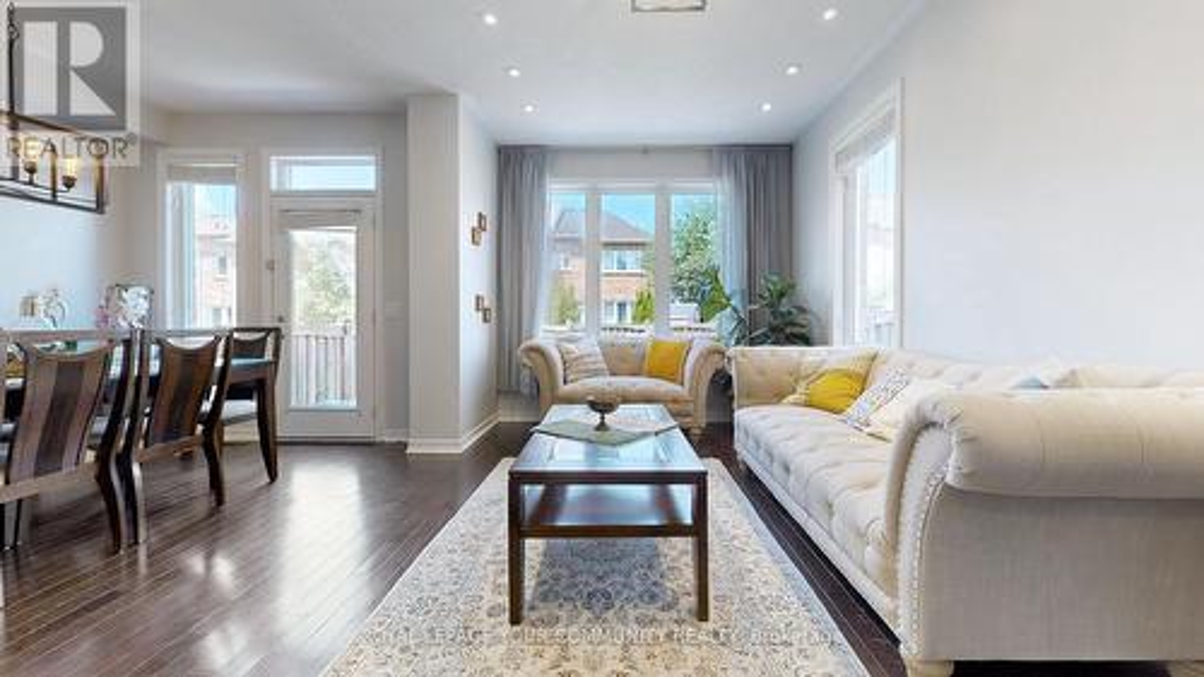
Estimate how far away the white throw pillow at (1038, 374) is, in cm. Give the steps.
Edge pixels: (1010, 385), (1075, 369)
Real size ~ 20.6 cm
Size in the image = sqrt((1075 - 1010)**2 + (385 - 369)**2) = 67 px
Focal length ~ 660 px
Depth = focal length * real size / size in the image = 660 * 20.6 / 67 = 202.9 cm
